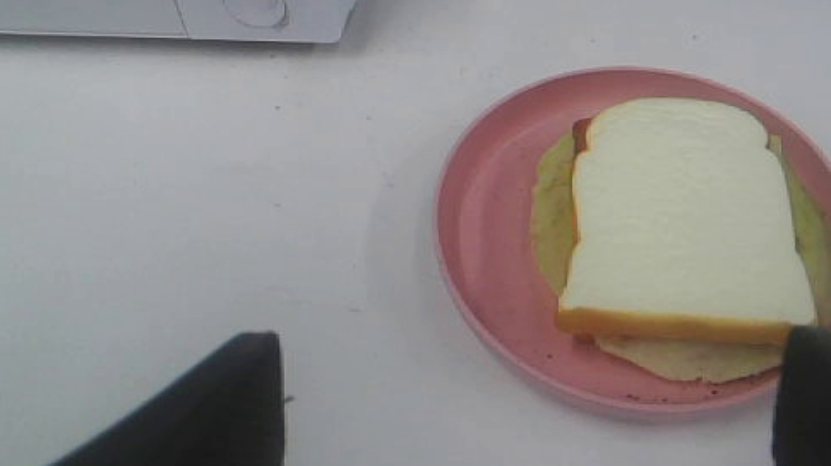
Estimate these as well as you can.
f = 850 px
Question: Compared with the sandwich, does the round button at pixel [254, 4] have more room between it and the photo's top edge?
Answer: no

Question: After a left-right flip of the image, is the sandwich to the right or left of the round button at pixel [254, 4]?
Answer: left

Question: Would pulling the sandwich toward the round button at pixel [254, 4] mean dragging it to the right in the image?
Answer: no

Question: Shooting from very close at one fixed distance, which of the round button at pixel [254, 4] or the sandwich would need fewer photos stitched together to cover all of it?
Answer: the round button

